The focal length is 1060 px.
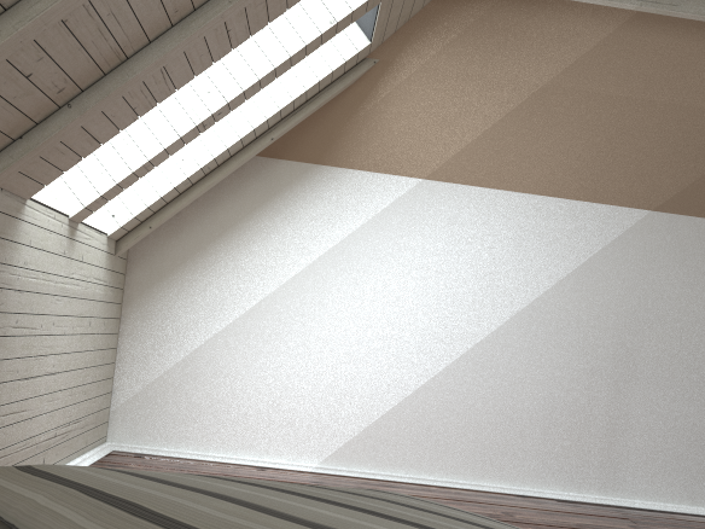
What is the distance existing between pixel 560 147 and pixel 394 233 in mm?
784

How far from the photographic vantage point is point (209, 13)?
2.45 meters

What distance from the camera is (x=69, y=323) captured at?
3.54 metres

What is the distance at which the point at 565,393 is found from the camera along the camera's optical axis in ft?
14.9

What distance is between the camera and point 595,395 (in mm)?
4543

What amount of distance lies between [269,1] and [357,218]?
72.8 inches

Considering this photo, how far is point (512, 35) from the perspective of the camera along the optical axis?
4210mm

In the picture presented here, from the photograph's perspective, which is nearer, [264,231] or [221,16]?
[221,16]

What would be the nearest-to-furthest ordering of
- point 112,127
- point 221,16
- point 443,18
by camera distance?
1. point 221,16
2. point 112,127
3. point 443,18

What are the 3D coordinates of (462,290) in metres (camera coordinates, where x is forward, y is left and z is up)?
(4.54, -0.47, -0.11)

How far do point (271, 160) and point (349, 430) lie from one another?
1.19m

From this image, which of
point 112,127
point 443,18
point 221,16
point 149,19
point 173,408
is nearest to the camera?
point 149,19

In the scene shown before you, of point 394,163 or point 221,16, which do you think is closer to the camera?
point 221,16

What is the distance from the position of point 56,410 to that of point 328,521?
3.11m

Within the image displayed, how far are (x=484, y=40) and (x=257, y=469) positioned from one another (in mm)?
1947

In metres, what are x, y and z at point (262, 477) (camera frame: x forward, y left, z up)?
(4.12, 0.35, -0.83)

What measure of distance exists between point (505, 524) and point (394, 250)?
12.9ft

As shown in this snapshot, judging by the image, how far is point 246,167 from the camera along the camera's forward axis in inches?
179

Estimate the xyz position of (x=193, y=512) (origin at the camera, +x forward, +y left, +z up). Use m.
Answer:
(0.59, 0.09, -0.14)

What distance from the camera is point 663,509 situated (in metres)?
4.49

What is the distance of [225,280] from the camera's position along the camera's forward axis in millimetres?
4507

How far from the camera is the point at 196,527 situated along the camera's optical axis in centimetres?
56
